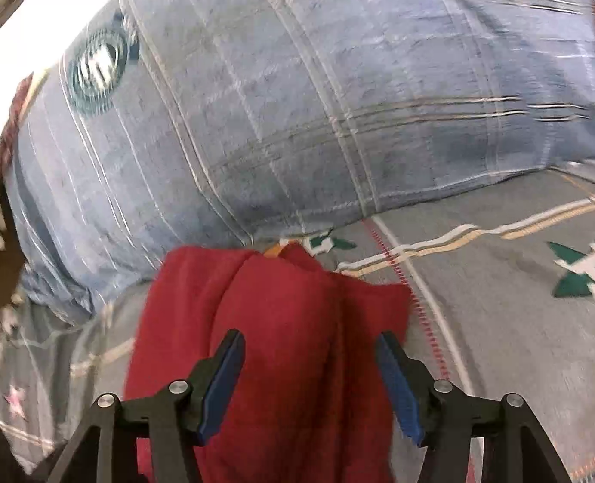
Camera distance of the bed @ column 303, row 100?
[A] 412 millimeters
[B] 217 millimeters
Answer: B
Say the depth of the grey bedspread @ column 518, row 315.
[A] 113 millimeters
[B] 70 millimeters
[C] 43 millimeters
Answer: A
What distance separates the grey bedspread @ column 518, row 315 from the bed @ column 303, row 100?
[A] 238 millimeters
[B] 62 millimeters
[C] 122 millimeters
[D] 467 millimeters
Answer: A
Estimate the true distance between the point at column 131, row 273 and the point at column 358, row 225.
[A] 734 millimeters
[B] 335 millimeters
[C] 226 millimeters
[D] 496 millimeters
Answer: B
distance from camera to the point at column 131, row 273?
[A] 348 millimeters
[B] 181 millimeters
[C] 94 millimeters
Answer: A
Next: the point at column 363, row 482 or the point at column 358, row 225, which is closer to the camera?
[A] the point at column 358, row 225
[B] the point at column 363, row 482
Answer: B
